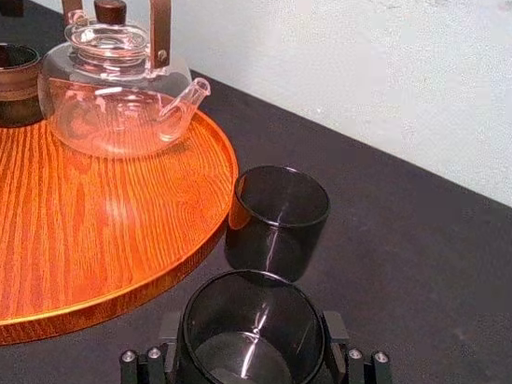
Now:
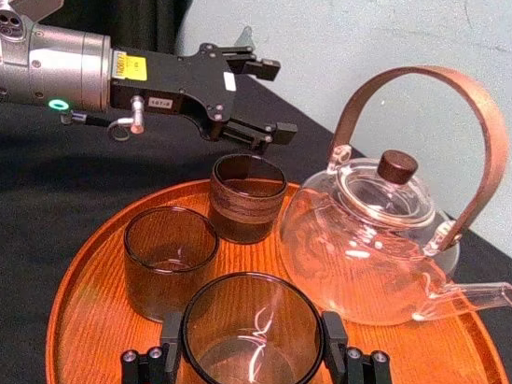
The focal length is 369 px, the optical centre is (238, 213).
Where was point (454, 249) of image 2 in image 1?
[177, 73]
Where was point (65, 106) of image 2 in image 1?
out of view
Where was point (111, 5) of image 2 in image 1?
out of view
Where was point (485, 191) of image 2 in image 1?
[158, 0]
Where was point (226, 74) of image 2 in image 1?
out of view
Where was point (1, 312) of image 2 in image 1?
out of view
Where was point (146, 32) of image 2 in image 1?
out of view
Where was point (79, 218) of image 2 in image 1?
out of view
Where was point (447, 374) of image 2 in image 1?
[198, 177]
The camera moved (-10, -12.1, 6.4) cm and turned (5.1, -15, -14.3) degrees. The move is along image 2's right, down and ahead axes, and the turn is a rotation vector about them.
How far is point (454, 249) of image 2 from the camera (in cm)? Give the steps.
Match in image 1: (177, 73)
Lens distortion: small
Corrected for the turn = (177, 73) rotated by (-5.1, 15, 14.3) degrees = (305, 110)
Parallax in x = 305 − 454 = -149 px
Pixels from centre = 305 − 238 = 67 px
Depth = (focal length × move right − pixels from centre × move ahead) ÷ parallax = (369 × (-10) − 67 × 6.4) ÷ (-149) = (-3690 − 428.8) ÷ (-149) = -4118.8 ÷ (-149) = 27.6 cm
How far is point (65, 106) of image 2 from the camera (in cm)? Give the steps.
Match in image 1: out of view, so can't triangulate
Depth ≈ 28.5 cm
